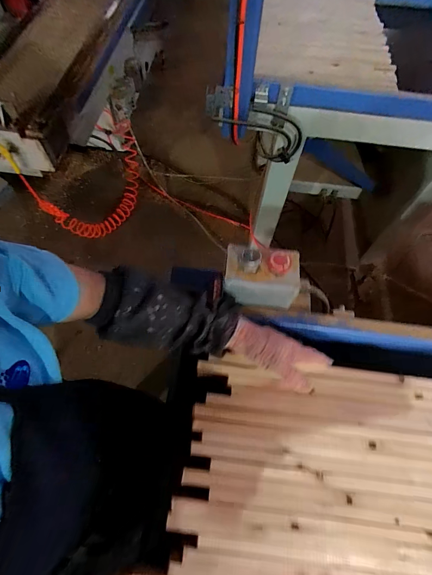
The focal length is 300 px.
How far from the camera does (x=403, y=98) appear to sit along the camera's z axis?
89.1 centimetres

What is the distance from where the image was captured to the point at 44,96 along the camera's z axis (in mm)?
1329

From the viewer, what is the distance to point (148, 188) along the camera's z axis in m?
1.858

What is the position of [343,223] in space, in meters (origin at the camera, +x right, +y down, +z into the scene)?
(0.701, -0.356, 1.670)

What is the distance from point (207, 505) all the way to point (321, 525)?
0.160 m

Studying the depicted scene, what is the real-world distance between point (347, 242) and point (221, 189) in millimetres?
927

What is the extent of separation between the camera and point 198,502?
426 mm

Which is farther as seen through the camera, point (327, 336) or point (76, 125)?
point (76, 125)

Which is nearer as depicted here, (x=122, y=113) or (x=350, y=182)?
(x=350, y=182)

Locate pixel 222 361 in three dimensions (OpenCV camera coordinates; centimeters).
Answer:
(1.1, 12.7, 51.9)

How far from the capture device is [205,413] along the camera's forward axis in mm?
482

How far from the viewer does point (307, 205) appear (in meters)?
1.732

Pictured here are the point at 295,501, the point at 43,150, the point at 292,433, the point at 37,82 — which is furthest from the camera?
the point at 37,82

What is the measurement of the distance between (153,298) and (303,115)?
85.0 cm

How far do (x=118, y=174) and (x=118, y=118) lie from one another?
1.019 feet

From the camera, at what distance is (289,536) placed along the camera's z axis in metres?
0.411

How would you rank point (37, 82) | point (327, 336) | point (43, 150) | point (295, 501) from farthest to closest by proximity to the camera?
point (37, 82)
point (43, 150)
point (327, 336)
point (295, 501)

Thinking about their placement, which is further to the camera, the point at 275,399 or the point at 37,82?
the point at 37,82

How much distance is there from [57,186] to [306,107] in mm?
1559

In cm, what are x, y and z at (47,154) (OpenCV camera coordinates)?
(-65.0, -51.4, 116.5)

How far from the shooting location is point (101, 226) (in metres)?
1.748

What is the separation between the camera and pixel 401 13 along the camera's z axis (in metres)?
1.279

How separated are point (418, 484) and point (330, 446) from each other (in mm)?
132
